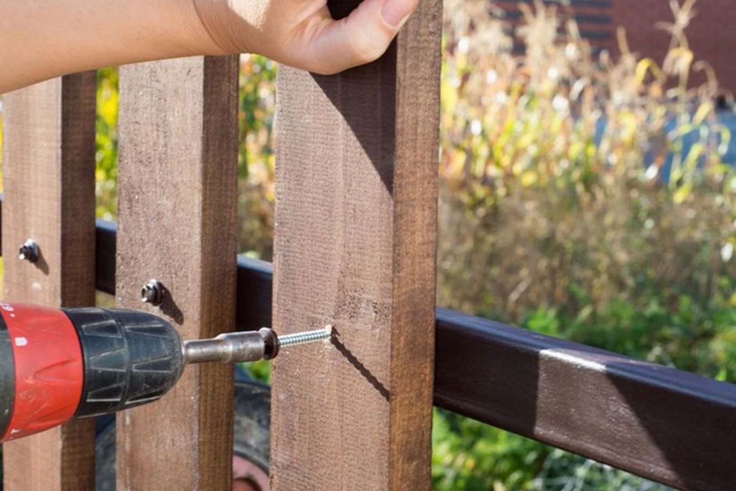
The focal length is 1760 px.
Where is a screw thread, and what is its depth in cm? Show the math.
Position in the image: (305, 337)
Edge pixels: (280, 342), (330, 331)
Apparent size = sqrt((330 - 280)^2 + (342 - 331)^2) = 51 px
Physical size ≈ 2.6 cm
Depth = focal length * physical size / apparent size = 1760 * 2.6 / 51 = 89.7 cm
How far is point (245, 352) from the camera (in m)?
0.863
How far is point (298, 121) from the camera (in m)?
0.888
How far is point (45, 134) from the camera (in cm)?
110.7
